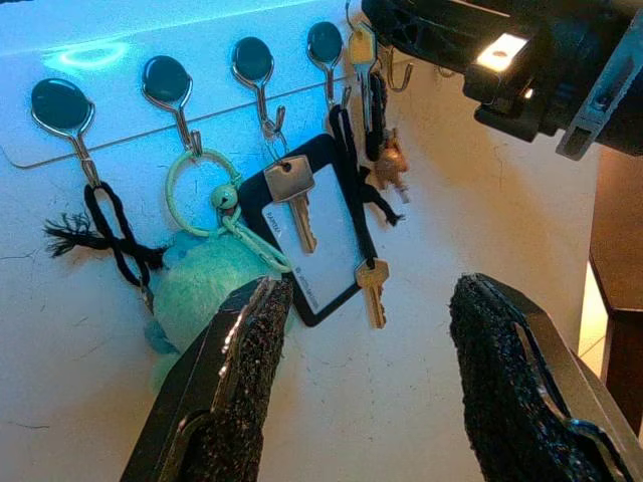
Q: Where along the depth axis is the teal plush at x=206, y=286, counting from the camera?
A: The teal plush at x=206, y=286 has a depth from the camera of 18.3 centimetres.
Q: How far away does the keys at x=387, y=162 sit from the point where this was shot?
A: The camera sees the keys at x=387, y=162 at a depth of 24.9 centimetres.
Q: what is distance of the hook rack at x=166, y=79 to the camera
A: The camera is separated from the hook rack at x=166, y=79 by 18.1 centimetres.
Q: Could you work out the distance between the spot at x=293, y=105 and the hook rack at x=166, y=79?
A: The spot at x=293, y=105 and the hook rack at x=166, y=79 are 6.6 centimetres apart.
